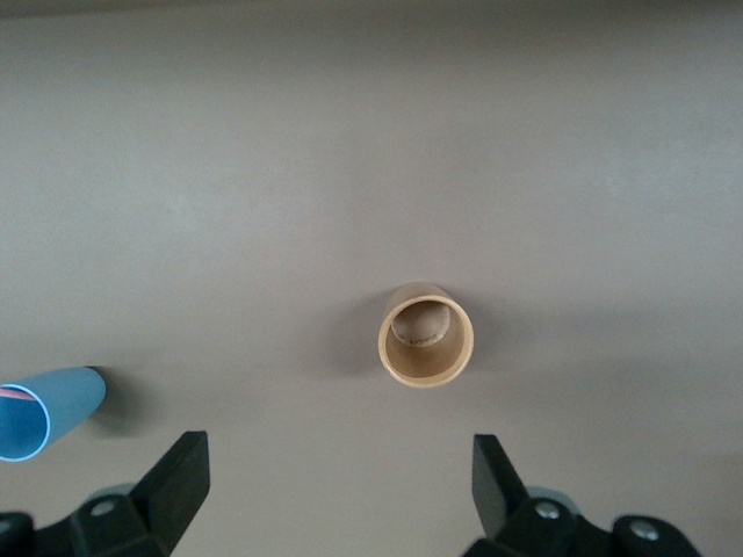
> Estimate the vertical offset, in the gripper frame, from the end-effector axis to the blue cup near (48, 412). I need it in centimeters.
Shift 10.1 cm down.
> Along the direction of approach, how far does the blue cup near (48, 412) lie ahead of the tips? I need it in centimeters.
Roughly 26.4 cm ahead of the tips.
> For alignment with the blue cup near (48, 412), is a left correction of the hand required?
Yes.
